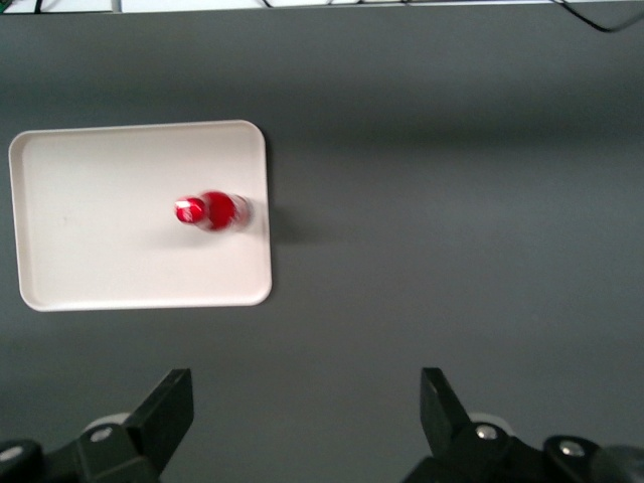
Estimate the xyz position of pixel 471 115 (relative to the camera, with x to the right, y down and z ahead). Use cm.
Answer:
(20.8, -18.3, 55.5)

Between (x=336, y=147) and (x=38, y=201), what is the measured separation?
0.449m

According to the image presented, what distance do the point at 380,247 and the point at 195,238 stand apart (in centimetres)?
27.2

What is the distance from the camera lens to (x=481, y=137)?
21.89 inches

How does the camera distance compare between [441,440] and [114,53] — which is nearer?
[441,440]

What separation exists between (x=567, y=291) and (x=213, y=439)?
0.570 meters

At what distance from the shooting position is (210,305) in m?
0.574

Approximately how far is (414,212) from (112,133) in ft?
1.499

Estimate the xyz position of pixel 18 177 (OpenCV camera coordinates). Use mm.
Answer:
(-455, -95, 567)

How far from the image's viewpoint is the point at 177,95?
561 mm

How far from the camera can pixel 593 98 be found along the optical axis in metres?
0.550

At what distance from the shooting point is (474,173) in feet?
1.832

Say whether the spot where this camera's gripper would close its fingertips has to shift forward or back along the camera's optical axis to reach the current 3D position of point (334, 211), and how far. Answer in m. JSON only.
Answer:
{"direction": "forward", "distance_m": 0.410}

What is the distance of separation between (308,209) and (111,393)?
0.410 meters

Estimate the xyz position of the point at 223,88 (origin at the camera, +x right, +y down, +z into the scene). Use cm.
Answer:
(-14.9, -22.4, 56.0)

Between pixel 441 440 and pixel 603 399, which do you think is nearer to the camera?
pixel 441 440

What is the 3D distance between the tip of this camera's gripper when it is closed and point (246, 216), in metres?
0.409

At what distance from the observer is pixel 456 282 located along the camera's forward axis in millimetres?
566

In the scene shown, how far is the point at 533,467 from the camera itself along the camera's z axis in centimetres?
9.0

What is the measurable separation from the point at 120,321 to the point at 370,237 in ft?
1.294

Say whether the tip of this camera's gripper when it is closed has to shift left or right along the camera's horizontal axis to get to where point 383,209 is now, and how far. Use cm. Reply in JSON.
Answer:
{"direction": "right", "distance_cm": 9.3}

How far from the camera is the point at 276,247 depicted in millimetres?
569

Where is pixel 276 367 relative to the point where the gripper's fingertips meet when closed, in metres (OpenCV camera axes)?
(-0.065, 0.134, 0.422)

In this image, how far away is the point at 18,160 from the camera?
0.567m
